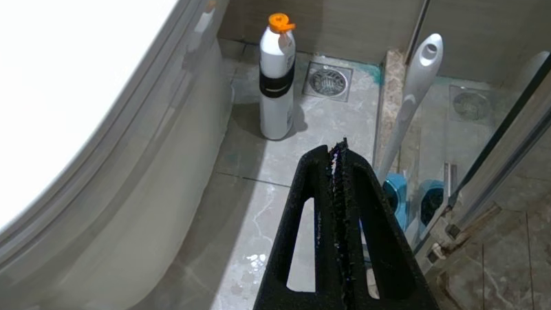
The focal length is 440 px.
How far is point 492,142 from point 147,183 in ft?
1.466

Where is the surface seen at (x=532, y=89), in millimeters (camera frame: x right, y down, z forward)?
(185, -47, 319)

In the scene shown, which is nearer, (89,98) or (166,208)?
(89,98)

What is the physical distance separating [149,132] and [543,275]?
684mm

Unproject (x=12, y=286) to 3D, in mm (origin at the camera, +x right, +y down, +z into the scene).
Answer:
(-216, 108, 362)

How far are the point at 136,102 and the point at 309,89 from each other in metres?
0.617

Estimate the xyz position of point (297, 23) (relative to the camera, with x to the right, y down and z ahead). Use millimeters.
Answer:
(47, -286, 988)

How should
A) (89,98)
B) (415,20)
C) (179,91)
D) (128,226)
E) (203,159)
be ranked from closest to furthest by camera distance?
1. (89,98)
2. (179,91)
3. (128,226)
4. (203,159)
5. (415,20)

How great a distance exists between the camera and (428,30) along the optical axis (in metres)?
0.867

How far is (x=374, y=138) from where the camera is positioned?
3.011 feet

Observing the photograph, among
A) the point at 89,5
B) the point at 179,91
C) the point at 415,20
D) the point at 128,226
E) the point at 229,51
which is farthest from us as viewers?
the point at 229,51

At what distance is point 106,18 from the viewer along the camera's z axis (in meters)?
0.429

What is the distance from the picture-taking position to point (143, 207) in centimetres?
63.5

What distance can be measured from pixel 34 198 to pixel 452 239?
15.02 inches

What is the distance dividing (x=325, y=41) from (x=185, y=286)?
0.608 m

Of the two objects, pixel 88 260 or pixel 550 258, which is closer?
pixel 88 260

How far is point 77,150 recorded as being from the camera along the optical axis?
0.348 m

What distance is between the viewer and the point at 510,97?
14.01 inches

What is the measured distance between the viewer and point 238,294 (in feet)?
2.390

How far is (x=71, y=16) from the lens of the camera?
0.428m

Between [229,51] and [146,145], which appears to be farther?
[229,51]

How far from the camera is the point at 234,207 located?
0.818 meters

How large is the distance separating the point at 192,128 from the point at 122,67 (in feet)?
1.155
